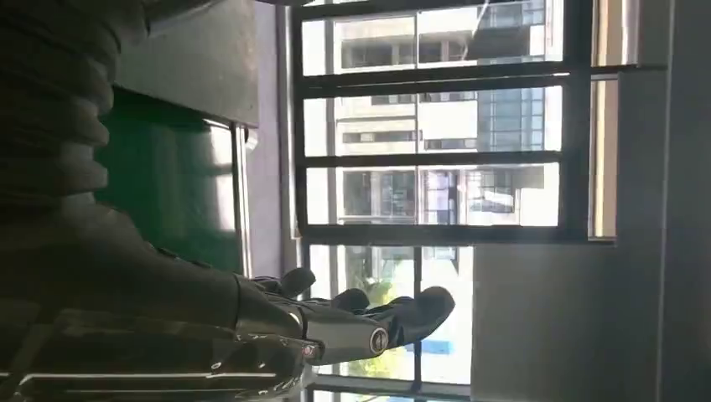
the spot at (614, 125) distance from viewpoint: 204 cm
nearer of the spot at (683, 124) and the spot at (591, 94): The spot at (683, 124)
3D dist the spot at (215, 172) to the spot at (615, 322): 222 cm
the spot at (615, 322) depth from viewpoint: 195 cm
